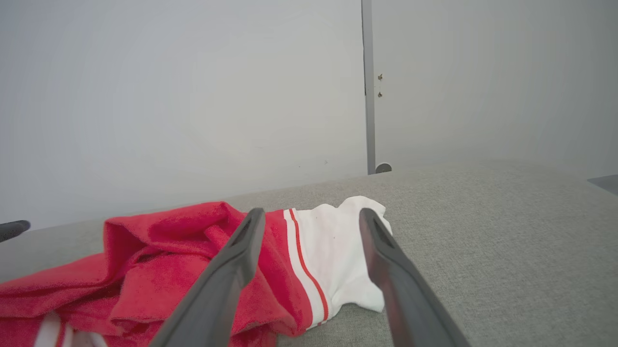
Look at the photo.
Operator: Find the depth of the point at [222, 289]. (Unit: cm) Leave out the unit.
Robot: 7.0
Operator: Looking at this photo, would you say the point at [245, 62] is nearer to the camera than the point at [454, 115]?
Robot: yes
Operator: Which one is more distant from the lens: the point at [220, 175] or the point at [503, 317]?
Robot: point at [220, 175]
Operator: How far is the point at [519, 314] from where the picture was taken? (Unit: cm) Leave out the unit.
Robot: 15.8
